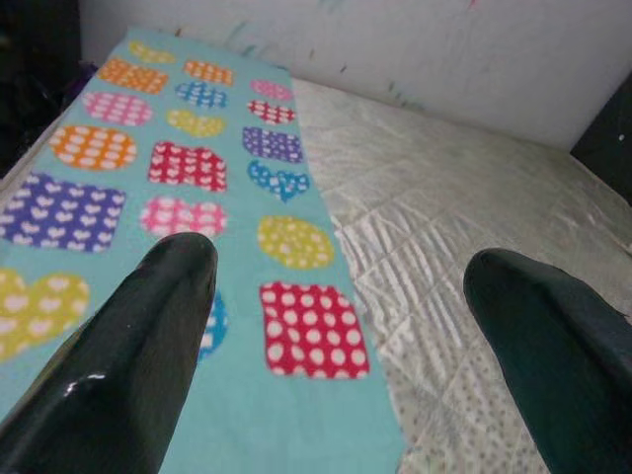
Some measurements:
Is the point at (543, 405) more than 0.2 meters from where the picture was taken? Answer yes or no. No
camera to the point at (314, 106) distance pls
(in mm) Roughly 1166 millimeters
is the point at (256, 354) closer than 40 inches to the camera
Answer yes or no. Yes
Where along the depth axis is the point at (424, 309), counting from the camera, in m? Roughly 0.620 meters
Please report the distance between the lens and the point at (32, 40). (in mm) Roughly 895 millimeters
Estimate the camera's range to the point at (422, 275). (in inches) Roughly 27.1 inches
